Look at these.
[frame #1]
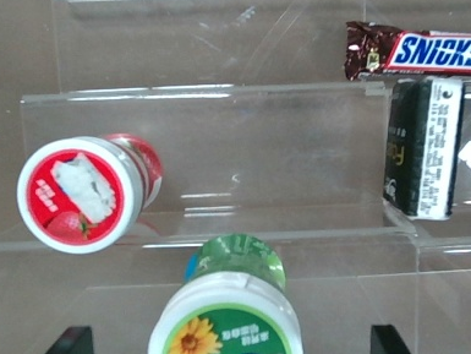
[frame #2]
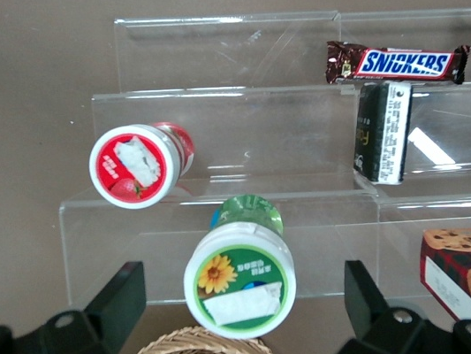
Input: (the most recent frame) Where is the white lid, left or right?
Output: left
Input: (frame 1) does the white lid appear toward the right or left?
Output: left
